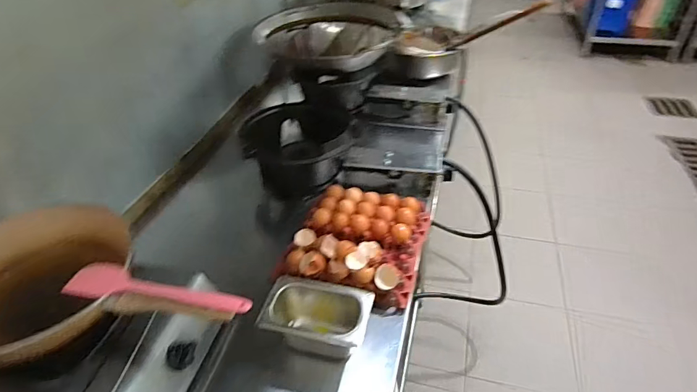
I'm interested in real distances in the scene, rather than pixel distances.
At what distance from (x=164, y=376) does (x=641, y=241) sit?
7.827 feet

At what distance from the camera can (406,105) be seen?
1405 millimetres

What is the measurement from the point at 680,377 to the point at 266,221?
169.5 centimetres

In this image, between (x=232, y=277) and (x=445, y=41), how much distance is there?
1166mm

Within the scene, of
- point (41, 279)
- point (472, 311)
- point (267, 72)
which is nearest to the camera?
point (41, 279)

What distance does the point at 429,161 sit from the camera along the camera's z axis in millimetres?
1076

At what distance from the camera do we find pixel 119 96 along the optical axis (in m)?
1.015

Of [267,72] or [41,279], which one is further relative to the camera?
[267,72]

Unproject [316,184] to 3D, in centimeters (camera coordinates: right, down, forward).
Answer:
(-8.5, -3.0, 112.2)

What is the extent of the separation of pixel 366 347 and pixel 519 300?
121.5 centimetres

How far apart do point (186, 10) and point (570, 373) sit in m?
1.787

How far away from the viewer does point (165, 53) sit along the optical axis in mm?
1127

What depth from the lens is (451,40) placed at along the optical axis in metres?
1.618

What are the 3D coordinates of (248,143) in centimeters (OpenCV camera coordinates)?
(-27.6, -14.5, 117.2)

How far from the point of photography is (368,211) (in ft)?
3.177

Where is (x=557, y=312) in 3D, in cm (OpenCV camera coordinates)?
(86.3, 48.2, 176.4)

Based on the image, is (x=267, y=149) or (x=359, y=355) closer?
(x=359, y=355)

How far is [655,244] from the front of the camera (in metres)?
2.171

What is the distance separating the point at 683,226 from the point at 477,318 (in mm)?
1258

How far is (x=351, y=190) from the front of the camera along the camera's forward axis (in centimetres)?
103.7

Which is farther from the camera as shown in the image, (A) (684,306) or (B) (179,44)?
(A) (684,306)

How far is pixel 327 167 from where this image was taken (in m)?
1.105

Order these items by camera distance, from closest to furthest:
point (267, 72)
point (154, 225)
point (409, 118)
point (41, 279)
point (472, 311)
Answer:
point (41, 279), point (154, 225), point (409, 118), point (267, 72), point (472, 311)
